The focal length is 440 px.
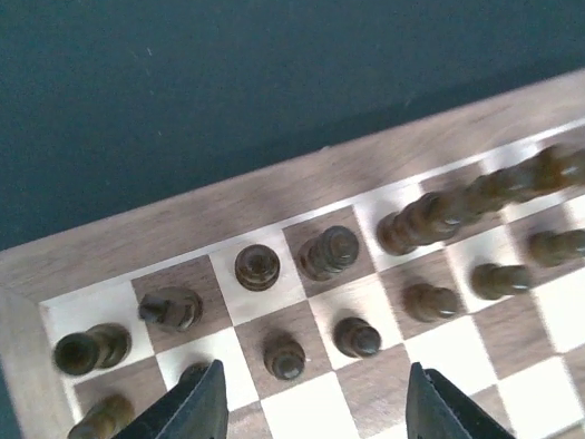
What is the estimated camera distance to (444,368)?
170 mm

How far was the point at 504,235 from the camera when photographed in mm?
182

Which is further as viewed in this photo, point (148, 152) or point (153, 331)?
point (148, 152)

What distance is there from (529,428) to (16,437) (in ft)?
0.687

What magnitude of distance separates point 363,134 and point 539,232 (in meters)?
0.091

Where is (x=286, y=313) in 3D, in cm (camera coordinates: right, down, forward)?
(-0.2, 3.7, 17.0)

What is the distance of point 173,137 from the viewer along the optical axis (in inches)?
8.02

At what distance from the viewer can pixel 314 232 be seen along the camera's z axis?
6.95 inches

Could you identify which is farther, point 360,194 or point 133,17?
point 133,17

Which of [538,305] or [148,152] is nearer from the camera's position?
[538,305]

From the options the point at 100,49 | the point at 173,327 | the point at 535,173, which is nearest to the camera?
the point at 173,327

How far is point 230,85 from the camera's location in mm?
210

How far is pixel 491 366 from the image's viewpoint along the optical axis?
17.2 centimetres

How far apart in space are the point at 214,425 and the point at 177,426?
2.1 centimetres

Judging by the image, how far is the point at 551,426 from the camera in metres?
0.169

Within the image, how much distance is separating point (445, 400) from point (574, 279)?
0.482 ft

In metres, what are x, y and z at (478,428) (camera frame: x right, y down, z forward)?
(0.027, 0.031, 0.061)

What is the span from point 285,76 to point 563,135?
13.2cm

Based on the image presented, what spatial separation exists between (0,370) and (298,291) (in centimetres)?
12.7

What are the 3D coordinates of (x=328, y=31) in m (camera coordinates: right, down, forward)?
(0.018, -0.093, 0.219)

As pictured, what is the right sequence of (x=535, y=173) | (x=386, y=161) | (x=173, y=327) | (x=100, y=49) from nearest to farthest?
(x=173, y=327) → (x=535, y=173) → (x=386, y=161) → (x=100, y=49)

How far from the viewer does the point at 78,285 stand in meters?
0.166

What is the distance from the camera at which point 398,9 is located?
0.225m
